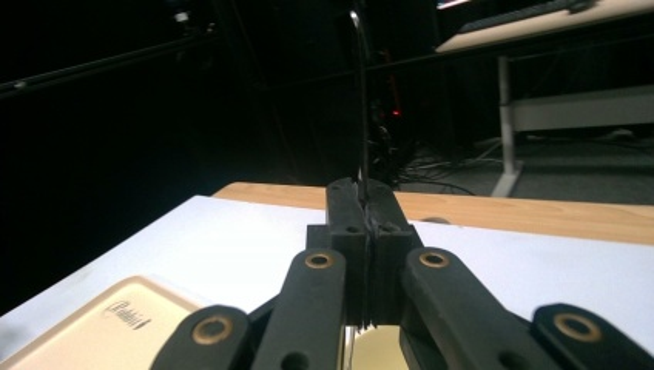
Prompt: Which of the two, point 239,201 or point 625,315, is further from the camera?
Response: Point 239,201

Prompt: What distance separates point 312,40 from the camera in meters?
Response: ~1.39 metres

Prompt: Range to point 529,113 in meters?
Response: ~1.49 metres

Prompt: Work out how far point 404,208 is from the camera's viewpoint. [meters]
Response: ~0.51 metres

Prompt: How far back from the lens is point 397,131 in meters?
Response: ~2.07 metres

Prompt: what is distance of point 164,25 to the camera
[meters]
Response: ~1.30 metres

